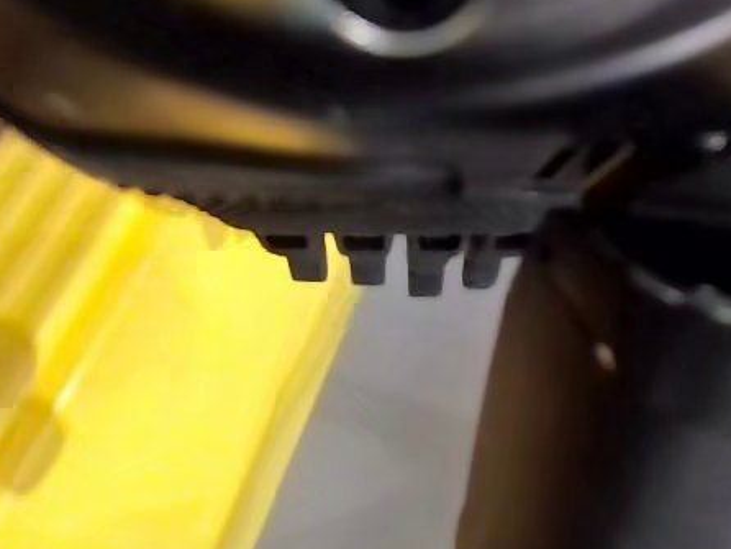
From the lens, pixel (x=76, y=546) is about 17.0 cm away.
From the lens, pixel (x=307, y=212) is about 7.0 cm away.
From the lens, pixel (x=295, y=218) is about 7.3 cm away.
From the lens, pixel (x=33, y=240) is about 13.4 cm away.
From the lens, pixel (x=646, y=76) is about 4.6 cm away.
